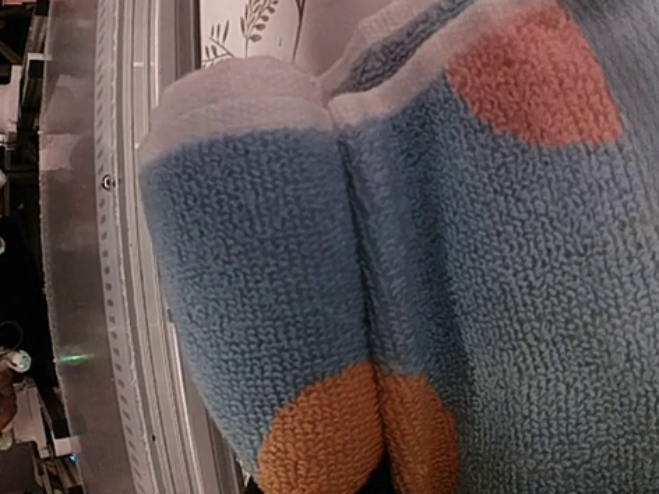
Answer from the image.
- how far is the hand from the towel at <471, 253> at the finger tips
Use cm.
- 5.9cm
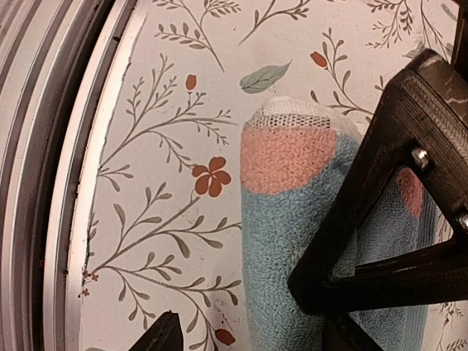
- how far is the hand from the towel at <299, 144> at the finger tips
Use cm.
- 6.6cm
